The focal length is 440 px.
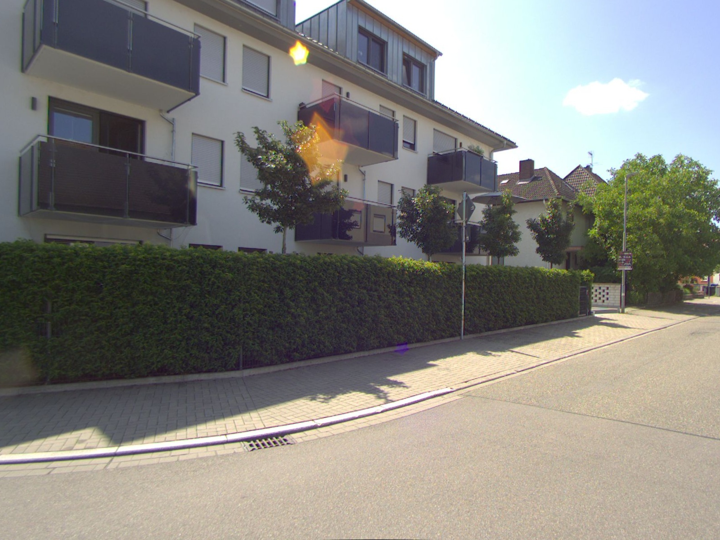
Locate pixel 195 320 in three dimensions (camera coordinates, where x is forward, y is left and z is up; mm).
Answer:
(6920, 2525, -742)

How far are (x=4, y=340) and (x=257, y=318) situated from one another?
3290 millimetres

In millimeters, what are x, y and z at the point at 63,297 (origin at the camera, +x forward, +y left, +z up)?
(6288, 4072, -360)

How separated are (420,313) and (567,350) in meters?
3.41

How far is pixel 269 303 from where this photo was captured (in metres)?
7.56

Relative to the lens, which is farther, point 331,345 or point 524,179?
point 524,179

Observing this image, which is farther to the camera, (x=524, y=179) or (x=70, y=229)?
(x=524, y=179)

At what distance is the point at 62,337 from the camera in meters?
6.33

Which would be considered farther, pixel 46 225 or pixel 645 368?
pixel 46 225

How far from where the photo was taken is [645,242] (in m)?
23.8

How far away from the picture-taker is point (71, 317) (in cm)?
641

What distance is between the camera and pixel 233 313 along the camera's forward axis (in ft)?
23.3

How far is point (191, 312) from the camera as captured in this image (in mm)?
6858

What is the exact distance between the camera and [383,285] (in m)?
9.48

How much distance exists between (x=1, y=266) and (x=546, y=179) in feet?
98.0

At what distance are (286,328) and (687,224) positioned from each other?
29285 millimetres

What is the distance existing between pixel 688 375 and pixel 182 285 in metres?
8.07

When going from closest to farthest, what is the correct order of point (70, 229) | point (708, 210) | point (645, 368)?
point (645, 368), point (70, 229), point (708, 210)

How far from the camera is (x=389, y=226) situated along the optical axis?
14.5 meters

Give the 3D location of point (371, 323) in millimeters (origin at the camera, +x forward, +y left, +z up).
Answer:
(9232, -240, -1074)

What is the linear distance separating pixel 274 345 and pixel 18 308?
353cm

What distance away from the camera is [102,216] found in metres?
9.50

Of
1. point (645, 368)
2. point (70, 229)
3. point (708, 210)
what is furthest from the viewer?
point (708, 210)
